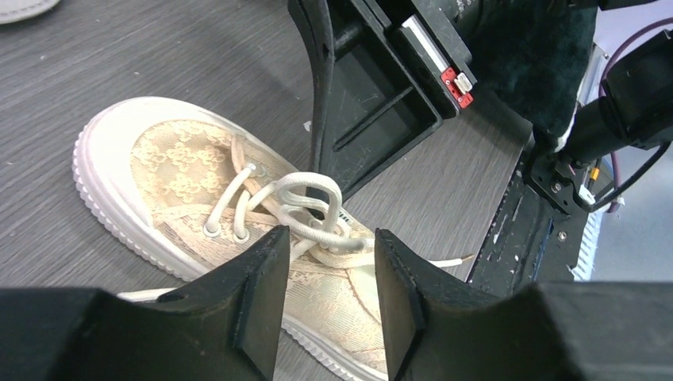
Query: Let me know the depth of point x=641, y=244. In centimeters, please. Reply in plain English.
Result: In this image, the depth of point x=641, y=244 is roughly 42.4 cm.
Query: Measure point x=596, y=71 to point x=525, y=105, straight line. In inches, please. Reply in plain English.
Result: The 3D distance between point x=596, y=71 and point x=525, y=105 comes to 13.8 in.
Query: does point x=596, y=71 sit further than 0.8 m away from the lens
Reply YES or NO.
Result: NO.
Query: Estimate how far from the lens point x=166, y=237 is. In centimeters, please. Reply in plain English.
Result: Point x=166, y=237 has a depth from the camera of 17.3 cm.
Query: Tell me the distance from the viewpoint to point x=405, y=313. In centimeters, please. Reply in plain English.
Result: In camera coordinates, point x=405, y=313 has a depth of 8.5 cm.
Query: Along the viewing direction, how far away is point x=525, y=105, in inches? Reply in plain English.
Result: Along the camera's viewing axis, point x=525, y=105 is 12.9 in out.
